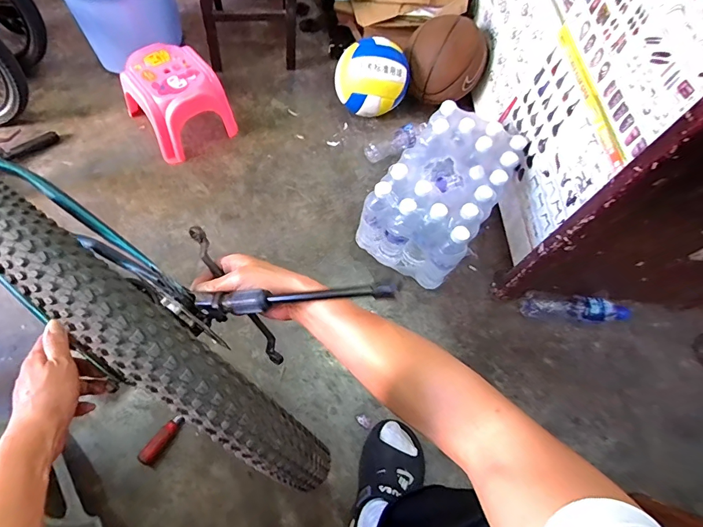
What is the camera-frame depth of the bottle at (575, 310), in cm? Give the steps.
Edge pixels: (520, 304), (631, 313)
Real size parallel to the image plane ≈ 25.4 cm
Size in the image = √((631 − 520)² + (313 − 304)²) = 111 px
Focal length ≈ 390 px
Depth = focal length × real size / size in the image = 390 × 25.4 / 111 = 89.2 cm
